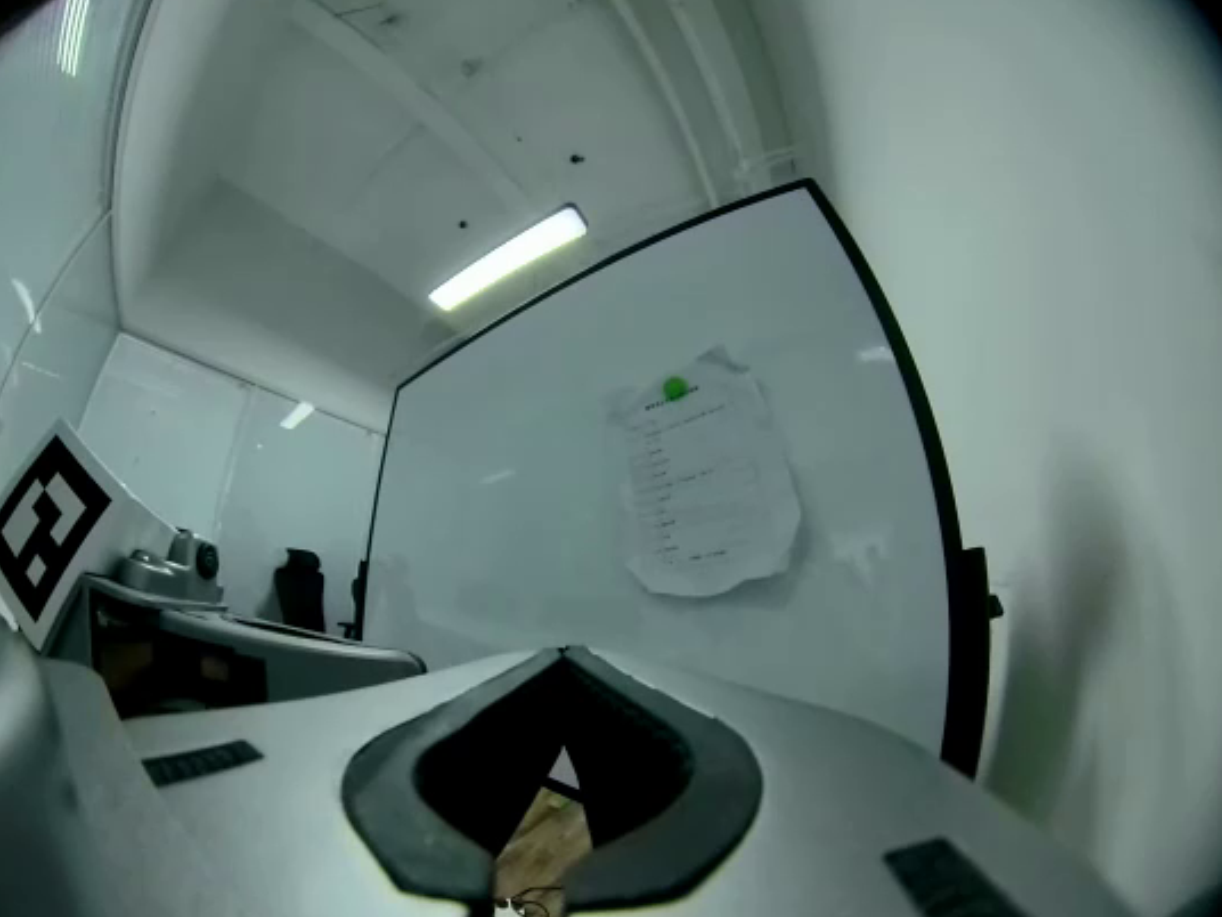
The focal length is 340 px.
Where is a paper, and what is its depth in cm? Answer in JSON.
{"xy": [703, 477], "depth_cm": 39.9}
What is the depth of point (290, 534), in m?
2.386
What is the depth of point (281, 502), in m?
2.361
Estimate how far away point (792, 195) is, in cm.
38.5
